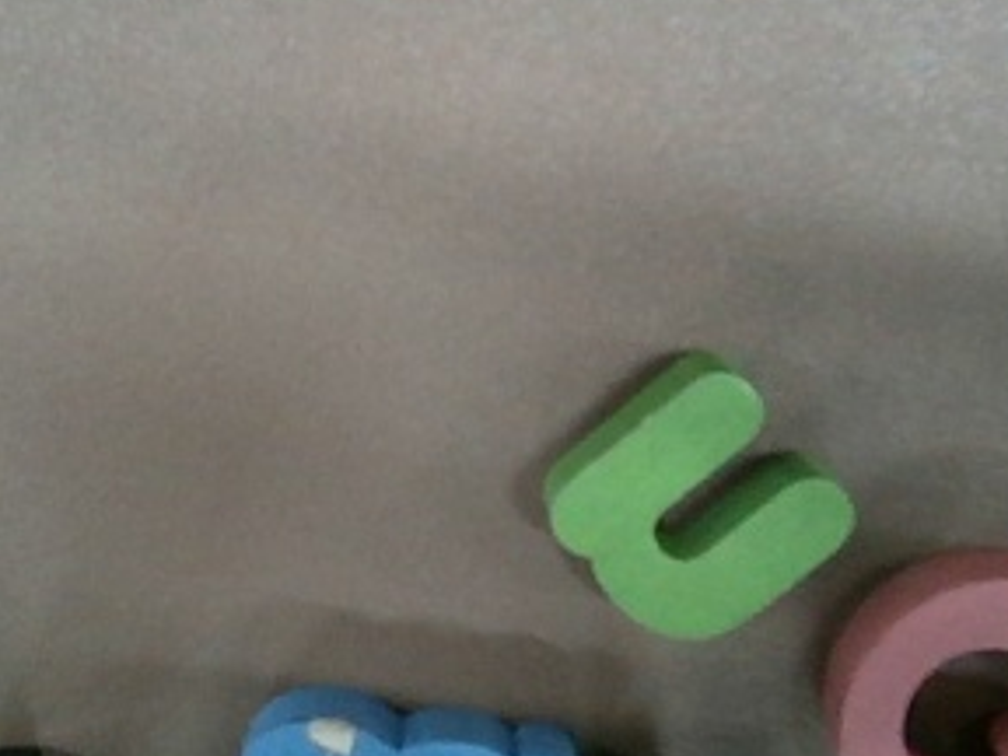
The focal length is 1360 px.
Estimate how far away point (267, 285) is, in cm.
13.7
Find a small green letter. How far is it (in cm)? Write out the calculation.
Position in the image: (694, 582)
Edge pixels: (611, 413), (774, 601)
Span in the image = √((774 - 611)² + (601 - 413)²) = 249 px
True span ≈ 2.5 cm
Distance = focal length · true span / span in the image = 1360 · 2.5 / 249 = 13.7 cm
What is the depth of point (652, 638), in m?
0.145
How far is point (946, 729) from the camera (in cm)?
14.5
